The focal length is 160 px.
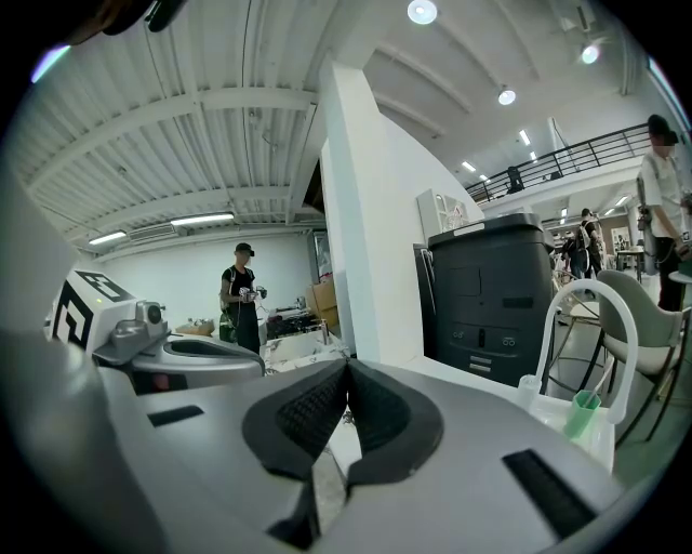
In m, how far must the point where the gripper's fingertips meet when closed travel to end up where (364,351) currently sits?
0.624

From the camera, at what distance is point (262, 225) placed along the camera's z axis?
328.6 cm

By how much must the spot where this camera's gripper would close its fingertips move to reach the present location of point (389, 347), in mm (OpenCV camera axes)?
(163, 214, 478)

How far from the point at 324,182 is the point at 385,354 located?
160.5 centimetres

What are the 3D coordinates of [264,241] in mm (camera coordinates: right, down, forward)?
(-1822, -778, 3249)

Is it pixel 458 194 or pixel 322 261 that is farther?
pixel 458 194

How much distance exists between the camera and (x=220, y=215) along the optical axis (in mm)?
2220

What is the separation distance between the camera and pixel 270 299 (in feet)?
10.476

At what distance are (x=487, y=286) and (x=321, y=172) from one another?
5.805 ft

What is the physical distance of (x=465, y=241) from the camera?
0.599 meters

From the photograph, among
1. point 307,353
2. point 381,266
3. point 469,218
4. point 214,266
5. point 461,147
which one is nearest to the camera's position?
point 381,266

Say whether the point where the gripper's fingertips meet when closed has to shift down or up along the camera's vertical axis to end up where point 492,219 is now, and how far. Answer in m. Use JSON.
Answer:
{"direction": "up", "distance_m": 0.262}

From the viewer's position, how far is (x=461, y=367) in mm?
643

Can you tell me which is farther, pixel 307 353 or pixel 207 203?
pixel 207 203

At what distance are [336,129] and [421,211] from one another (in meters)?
1.776

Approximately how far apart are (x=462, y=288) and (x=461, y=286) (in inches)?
0.44

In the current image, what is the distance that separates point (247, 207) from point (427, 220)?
3.162 metres

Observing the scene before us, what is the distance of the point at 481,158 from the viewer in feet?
12.464

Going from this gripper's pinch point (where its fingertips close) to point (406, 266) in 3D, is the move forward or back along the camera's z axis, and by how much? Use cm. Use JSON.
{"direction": "forward", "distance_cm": 53.3}

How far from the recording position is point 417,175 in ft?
6.957

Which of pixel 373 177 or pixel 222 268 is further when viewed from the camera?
pixel 222 268

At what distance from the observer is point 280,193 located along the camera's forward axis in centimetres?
245.3

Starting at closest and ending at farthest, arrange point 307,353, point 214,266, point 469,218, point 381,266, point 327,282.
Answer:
1. point 381,266
2. point 307,353
3. point 327,282
4. point 469,218
5. point 214,266

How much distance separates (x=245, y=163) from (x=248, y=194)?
23.73 inches

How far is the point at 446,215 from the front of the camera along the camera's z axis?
194.3cm

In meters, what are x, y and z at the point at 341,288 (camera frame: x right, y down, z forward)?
(-0.070, 0.096, 1.474)

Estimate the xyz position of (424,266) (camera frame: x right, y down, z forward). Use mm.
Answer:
(532, -78, 1086)
